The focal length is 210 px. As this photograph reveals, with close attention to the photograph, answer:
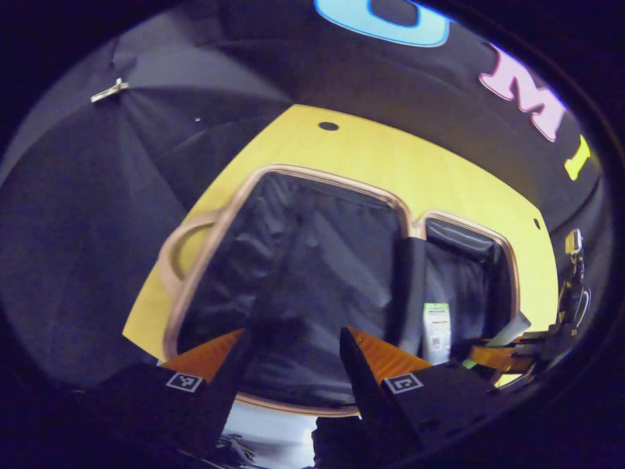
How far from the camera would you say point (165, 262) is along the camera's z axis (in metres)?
0.227

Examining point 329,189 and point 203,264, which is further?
point 329,189

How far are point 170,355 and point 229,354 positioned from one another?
0.112m

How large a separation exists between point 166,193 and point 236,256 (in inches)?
16.95

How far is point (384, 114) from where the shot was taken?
478 mm

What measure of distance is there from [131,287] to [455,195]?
0.975 metres

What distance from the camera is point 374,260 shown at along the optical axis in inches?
9.32

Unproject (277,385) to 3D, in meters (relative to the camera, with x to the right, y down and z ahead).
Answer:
(-0.029, 0.161, 0.144)

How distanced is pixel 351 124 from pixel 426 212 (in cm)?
39.1

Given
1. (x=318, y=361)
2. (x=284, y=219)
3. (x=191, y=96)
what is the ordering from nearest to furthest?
1. (x=318, y=361)
2. (x=284, y=219)
3. (x=191, y=96)

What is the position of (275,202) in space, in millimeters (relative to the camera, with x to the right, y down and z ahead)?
(-47, -47, 263)

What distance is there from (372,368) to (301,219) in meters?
0.209

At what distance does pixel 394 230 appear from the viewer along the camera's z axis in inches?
10.17

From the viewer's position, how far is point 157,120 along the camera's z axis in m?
0.354

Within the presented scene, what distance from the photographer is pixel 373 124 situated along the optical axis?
0.516m

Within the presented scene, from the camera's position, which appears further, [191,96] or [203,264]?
[191,96]

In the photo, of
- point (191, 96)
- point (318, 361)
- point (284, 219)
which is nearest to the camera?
point (318, 361)

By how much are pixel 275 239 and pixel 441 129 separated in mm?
560

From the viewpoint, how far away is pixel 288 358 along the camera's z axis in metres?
0.166

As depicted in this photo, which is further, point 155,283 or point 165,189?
point 165,189

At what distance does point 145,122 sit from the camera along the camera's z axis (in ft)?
1.070

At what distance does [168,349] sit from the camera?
13.5 centimetres

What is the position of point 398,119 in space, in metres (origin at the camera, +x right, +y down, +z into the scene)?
(0.249, -0.368, 0.472)
